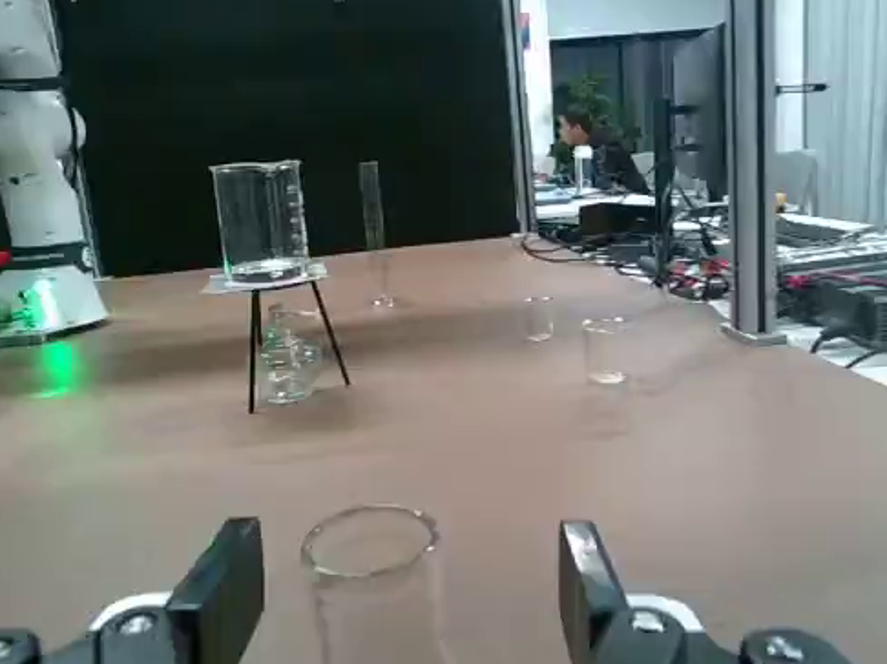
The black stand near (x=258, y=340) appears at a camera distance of 751 millimeters.
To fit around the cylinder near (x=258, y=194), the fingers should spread 84 millimeters.
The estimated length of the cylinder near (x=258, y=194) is 120 millimeters.
